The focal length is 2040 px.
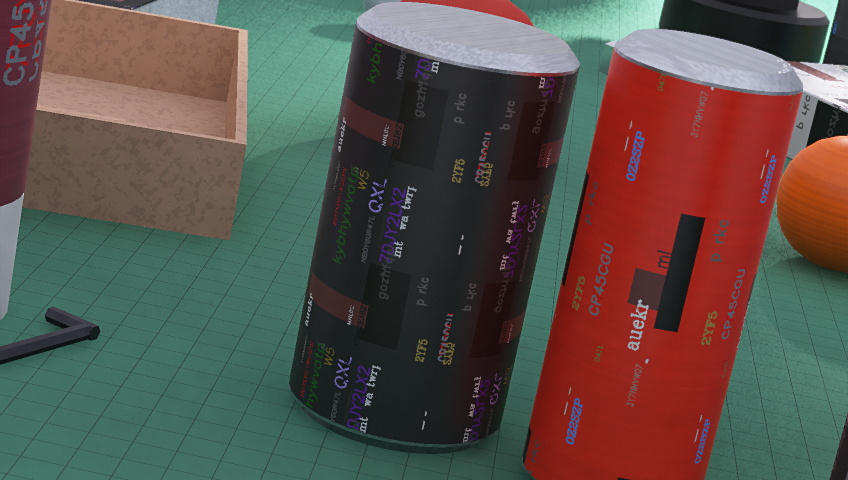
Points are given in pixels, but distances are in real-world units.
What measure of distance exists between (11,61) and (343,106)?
0.325 feet

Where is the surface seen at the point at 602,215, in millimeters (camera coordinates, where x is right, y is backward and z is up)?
(49, -559, 7)

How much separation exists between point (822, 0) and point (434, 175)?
1.179m

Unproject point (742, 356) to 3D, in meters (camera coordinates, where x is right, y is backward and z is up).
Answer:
(0.116, -0.745, -0.043)

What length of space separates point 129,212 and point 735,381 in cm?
22.9

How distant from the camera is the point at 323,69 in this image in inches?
42.09

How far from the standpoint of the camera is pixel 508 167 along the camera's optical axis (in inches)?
22.55

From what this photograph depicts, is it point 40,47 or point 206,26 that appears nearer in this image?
point 40,47

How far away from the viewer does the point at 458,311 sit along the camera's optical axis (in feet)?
1.911

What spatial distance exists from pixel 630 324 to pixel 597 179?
0.041 m

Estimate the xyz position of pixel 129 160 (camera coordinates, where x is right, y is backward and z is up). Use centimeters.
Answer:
(-10.8, -74.6, 2.9)

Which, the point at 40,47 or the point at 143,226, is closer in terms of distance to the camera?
the point at 40,47

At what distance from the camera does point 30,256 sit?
27.50 inches

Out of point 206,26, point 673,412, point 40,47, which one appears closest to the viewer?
point 673,412

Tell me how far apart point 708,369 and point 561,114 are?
0.084m

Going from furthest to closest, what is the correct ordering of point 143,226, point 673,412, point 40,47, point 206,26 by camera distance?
point 206,26, point 143,226, point 40,47, point 673,412

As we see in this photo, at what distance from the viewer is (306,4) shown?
1.233 meters

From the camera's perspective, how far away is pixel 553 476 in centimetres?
57.8

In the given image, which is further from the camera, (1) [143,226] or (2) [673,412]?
(1) [143,226]

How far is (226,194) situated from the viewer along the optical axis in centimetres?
75.3

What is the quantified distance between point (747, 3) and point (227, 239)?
0.668m

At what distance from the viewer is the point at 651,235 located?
551 millimetres

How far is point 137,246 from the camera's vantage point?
0.731 meters
